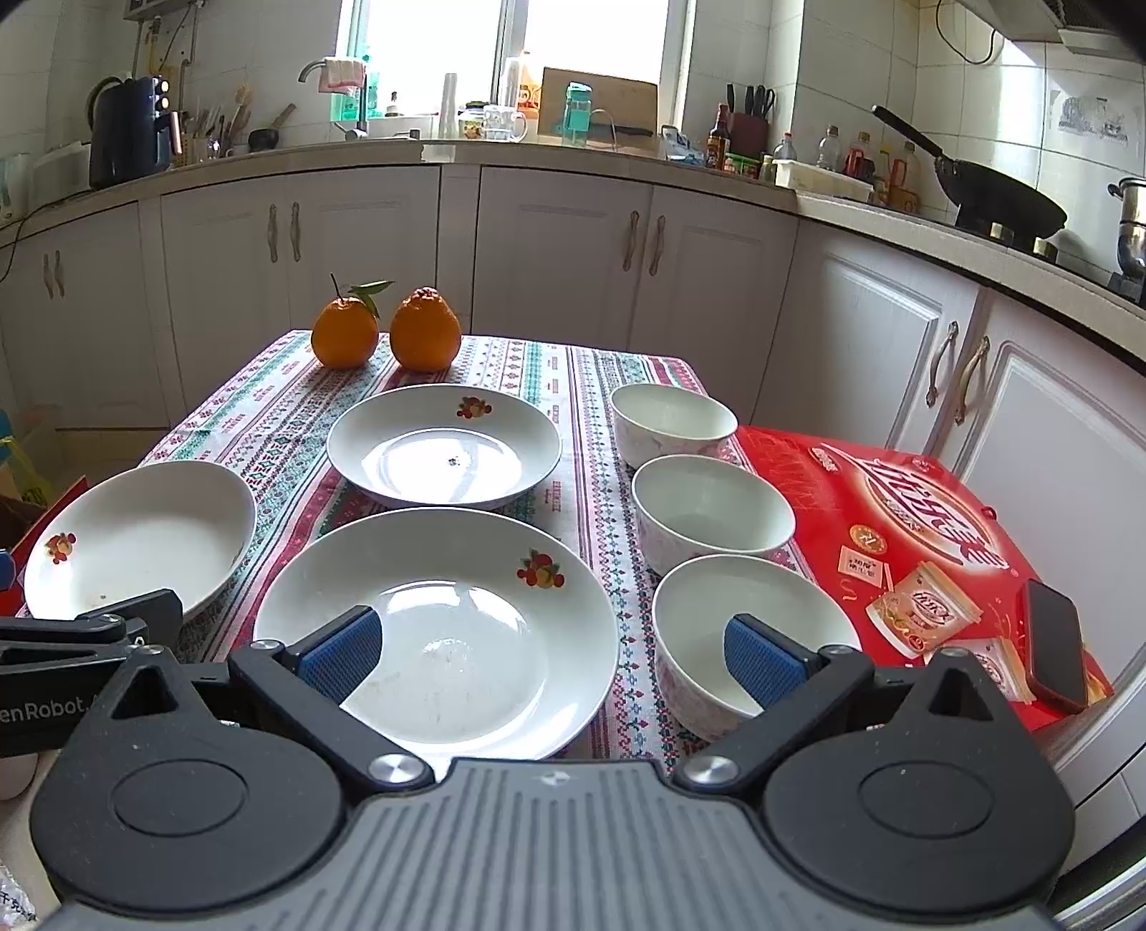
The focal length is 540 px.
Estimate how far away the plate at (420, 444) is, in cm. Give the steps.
Actual span ≈ 18.0 cm
Edges: (326, 443), (561, 449)
Apparent span = √((561 − 326)² + (449 − 443)²) = 235 px
Depth = focal length × actual span / apparent span = 540 × 18.0 / 235 = 41.4 cm
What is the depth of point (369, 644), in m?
0.12
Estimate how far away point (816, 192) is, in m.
1.02
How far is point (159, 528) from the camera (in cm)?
30.7
